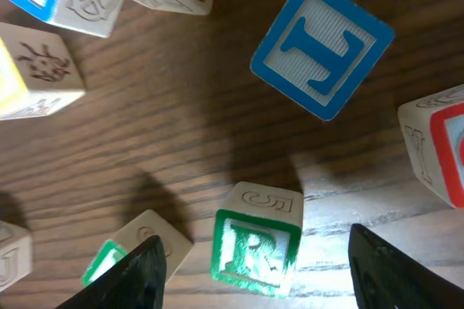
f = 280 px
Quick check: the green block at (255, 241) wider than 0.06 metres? No.
